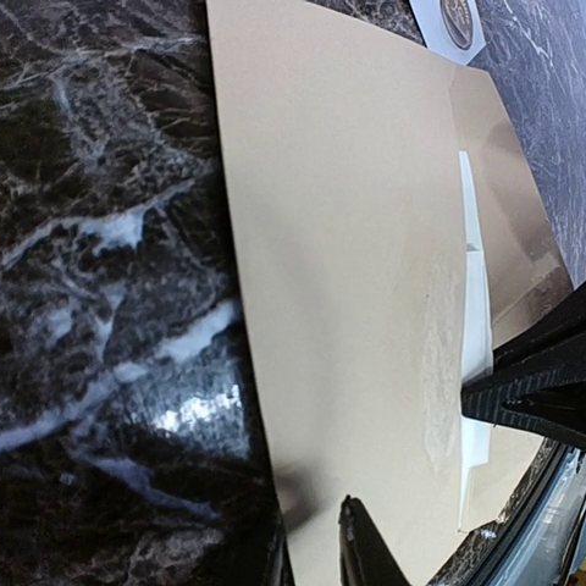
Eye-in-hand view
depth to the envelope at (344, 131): 10.1 centimetres
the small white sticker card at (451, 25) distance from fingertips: 18.3 centimetres
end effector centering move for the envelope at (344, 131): 0.8 centimetres to the right, 8.4 centimetres up
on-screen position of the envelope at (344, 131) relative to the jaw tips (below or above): above
